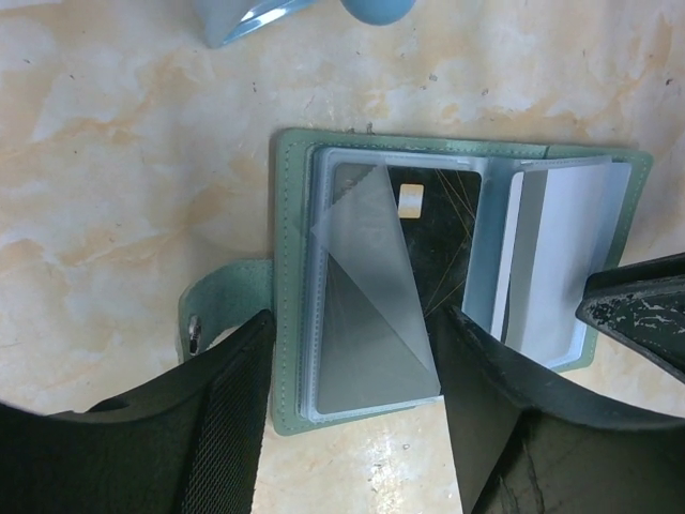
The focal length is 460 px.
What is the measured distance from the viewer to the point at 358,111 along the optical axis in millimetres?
147

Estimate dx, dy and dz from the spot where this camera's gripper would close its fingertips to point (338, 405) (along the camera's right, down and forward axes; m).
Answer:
(-0.007, 0.034, 0.016)

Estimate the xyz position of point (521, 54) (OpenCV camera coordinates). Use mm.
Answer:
(65, -73, 164)

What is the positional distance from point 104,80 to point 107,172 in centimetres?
2.3

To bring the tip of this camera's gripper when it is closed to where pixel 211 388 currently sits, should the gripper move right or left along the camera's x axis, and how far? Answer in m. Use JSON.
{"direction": "left", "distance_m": 0.029}

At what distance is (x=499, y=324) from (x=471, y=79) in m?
0.092

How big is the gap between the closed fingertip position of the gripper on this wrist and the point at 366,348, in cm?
1.7

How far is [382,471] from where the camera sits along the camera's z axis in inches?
7.60

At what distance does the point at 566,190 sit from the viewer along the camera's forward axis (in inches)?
6.89

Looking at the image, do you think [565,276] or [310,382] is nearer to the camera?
[310,382]

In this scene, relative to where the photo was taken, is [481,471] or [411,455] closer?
[481,471]

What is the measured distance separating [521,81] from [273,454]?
16.4cm

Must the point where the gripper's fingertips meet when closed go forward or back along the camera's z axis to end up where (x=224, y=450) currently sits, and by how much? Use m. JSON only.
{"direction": "back", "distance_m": 0.064}

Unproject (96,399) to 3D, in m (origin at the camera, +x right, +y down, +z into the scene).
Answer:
(-0.074, 0.043, 0.140)

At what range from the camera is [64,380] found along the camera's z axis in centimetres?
13.5

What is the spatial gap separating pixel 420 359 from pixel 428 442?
0.054 metres

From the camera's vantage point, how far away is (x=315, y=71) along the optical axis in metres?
0.138

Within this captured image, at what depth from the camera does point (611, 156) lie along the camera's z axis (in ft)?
0.630

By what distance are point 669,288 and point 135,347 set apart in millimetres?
183

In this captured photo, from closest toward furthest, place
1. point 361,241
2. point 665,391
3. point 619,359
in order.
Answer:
point 361,241 < point 619,359 < point 665,391

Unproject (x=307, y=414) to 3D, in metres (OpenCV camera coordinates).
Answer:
(-0.012, 0.056, 0.165)

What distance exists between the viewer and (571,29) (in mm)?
169

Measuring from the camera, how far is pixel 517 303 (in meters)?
0.181

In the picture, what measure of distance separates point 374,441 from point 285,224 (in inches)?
3.92

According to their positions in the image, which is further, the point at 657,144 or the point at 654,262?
the point at 657,144

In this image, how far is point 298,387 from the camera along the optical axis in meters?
0.164

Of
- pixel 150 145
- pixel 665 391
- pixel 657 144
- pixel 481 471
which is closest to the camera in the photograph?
pixel 481 471
